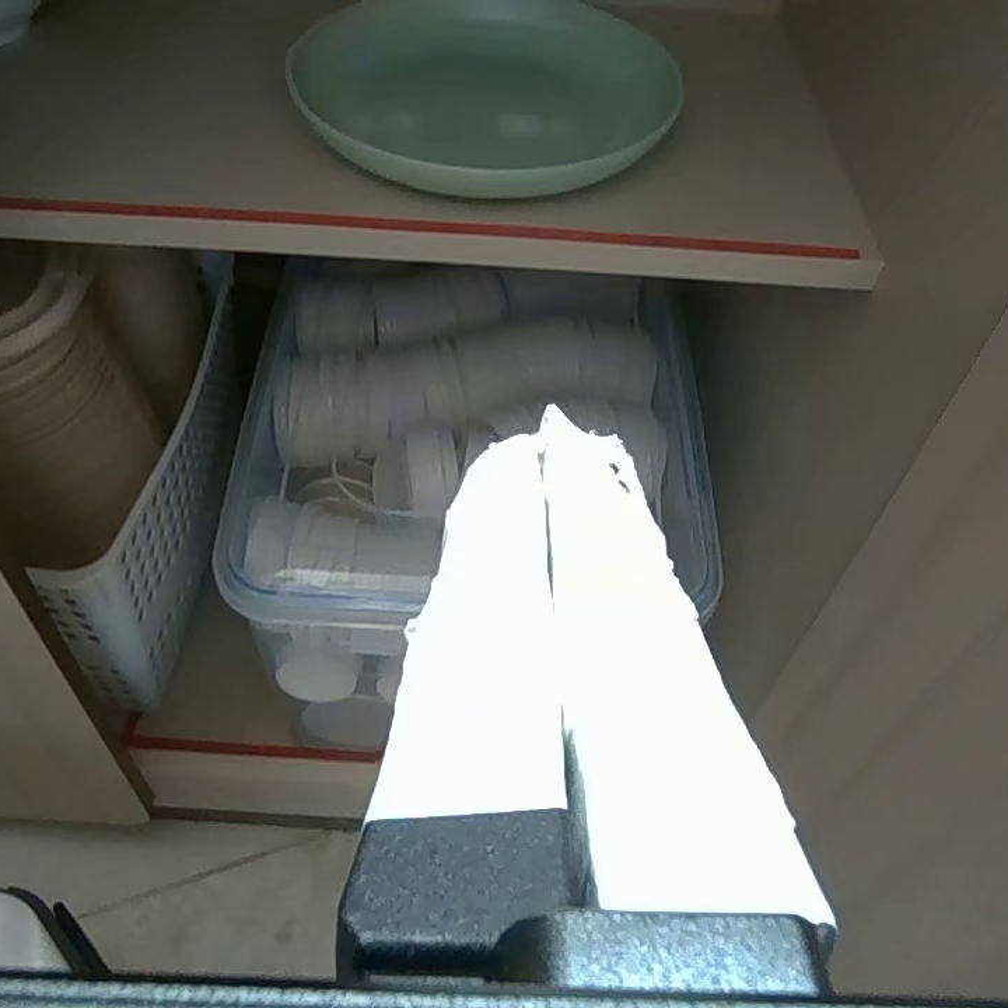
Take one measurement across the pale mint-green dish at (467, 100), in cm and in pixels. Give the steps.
True size ≈ 19.5 cm
Endpoints: (293, 100), (683, 100)
Size in pixels = 683 − 293 = 390 px
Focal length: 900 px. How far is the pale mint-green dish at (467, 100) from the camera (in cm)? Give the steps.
Depth = focal length × true size ÷ size in pixels = 900 × 19.5 ÷ 390 = 45.0 cm
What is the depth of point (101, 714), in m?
0.570
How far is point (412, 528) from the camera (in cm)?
56.9
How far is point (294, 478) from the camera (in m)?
0.625
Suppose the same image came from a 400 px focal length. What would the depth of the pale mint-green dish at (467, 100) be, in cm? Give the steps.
Depth = focal length × true size ÷ size in pixels = 400 × 19.5 ÷ 390 = 20.0 cm
